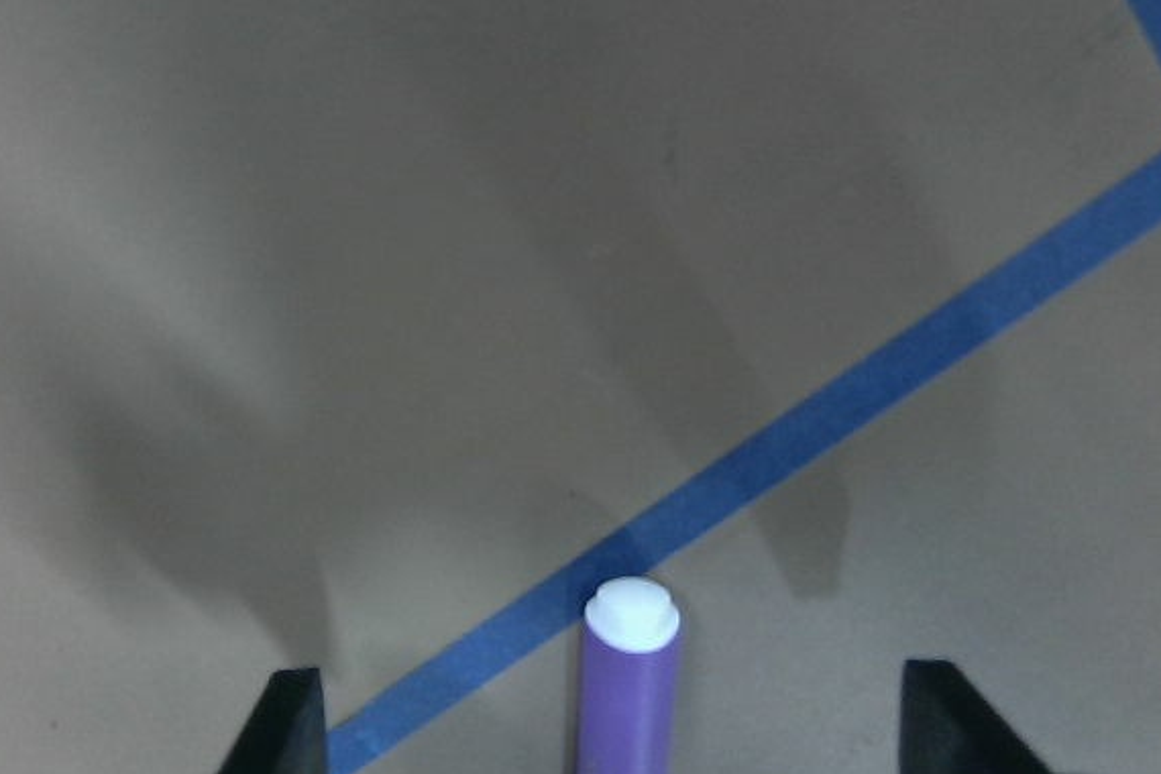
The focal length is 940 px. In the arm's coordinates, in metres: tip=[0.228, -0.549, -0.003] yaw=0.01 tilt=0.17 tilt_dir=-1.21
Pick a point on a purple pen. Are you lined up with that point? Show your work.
Purple pen: at (634, 622)
Where the gripper would land: (606, 684)
Offset right in the image ≈ 0.004 m
Offset up in the image ≈ 0.017 m
Image right, in the arm's axes = (cos(yaw), sin(yaw)) = (cos(0.01), sin(0.01)) = (1.000, 0.010)
Image up, in the arm's axes = (-sin(yaw), cos(yaw)) = (-0.010, 1.000)
Move = offset right × image right + offset up × image up = 0.004 × (1.000, 0.010) + 0.017 × (-0.010, 1.000) = (0.004, 0.017) m
Goal = tip + move = (0.228, -0.549) + (0.004, 0.017) = (0.232, -0.532) m
Length of the move = √(0.004² + 0.017²) = 0.017 m
Lined up (within 0.02 m)? 0.017 < 0.02, so yes
